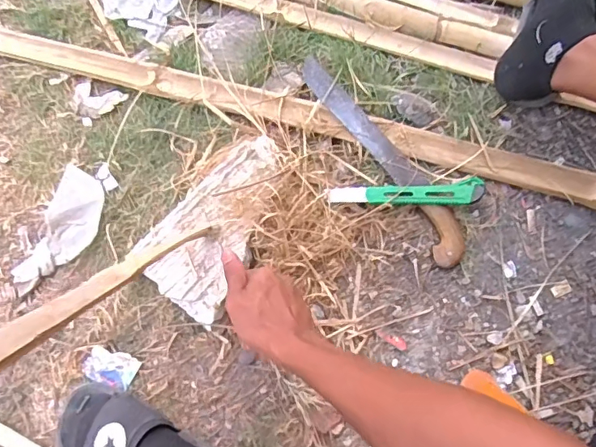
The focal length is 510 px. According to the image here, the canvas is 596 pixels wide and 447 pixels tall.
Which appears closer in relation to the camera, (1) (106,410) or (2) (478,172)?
(1) (106,410)

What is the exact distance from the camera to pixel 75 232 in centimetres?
65.9

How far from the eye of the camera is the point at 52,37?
73.2cm

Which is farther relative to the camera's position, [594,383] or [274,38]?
[274,38]

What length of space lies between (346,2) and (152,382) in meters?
0.562

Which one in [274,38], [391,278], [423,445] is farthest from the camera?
[274,38]

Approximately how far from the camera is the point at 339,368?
377 millimetres

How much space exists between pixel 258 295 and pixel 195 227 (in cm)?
16.8

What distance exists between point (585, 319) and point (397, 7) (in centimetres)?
47.1

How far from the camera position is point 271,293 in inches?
19.16

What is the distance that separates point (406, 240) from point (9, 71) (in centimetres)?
59.8

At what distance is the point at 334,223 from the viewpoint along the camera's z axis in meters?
0.641

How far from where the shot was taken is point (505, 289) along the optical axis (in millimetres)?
632

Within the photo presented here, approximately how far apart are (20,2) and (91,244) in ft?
1.252

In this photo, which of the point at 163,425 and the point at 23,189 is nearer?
the point at 163,425

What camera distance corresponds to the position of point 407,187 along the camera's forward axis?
0.628 meters

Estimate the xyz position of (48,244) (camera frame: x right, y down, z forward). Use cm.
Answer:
(-32.5, 2.7, 67.1)

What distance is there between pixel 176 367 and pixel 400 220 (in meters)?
0.334

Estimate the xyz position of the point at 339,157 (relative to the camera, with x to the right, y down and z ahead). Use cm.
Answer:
(5.5, -8.6, 66.6)

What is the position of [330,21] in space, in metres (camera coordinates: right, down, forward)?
(0.045, -0.279, 0.706)

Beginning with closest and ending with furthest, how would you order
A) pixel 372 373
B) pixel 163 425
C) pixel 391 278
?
1. pixel 372 373
2. pixel 163 425
3. pixel 391 278

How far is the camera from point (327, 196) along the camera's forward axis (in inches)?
25.51

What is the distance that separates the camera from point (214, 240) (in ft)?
1.980
